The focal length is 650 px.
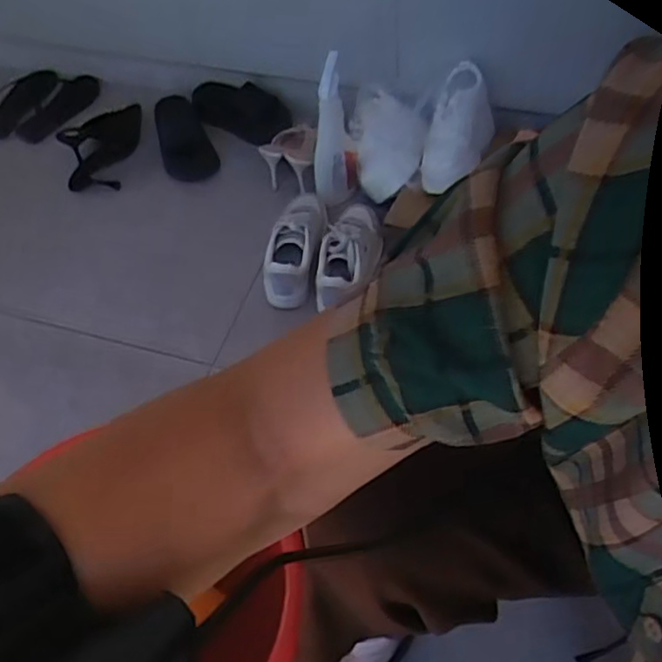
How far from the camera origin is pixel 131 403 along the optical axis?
1030 millimetres

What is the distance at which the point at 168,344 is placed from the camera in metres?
1.095

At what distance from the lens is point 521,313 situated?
228 mm

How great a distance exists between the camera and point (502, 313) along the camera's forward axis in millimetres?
225

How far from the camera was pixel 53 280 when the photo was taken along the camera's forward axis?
115.8cm

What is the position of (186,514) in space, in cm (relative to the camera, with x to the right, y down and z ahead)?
(-5.5, 6.9, 24.8)

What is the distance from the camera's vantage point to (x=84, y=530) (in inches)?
8.84

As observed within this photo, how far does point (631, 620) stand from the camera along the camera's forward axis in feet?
1.091

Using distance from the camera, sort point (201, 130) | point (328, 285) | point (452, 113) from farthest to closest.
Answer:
1. point (201, 130)
2. point (452, 113)
3. point (328, 285)

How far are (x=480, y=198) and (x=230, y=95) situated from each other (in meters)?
1.256

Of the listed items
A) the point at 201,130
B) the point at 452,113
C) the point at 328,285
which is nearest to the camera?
the point at 328,285

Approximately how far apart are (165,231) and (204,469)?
1.009 meters

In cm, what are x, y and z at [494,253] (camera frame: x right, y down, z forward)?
(5.7, -2.7, 22.7)

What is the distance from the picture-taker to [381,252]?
1.109m

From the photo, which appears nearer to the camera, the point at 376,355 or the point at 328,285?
the point at 376,355

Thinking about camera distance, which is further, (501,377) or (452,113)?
(452,113)

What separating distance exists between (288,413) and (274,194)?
3.333ft

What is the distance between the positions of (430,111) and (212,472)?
99.5 cm

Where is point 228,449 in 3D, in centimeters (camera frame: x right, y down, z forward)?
(-4.2, 4.9, 26.8)

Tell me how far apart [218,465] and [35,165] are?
1321 mm

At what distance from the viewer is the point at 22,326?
112.3 cm

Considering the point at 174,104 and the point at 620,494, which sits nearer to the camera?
the point at 620,494

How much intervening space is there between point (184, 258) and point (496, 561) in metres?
0.896
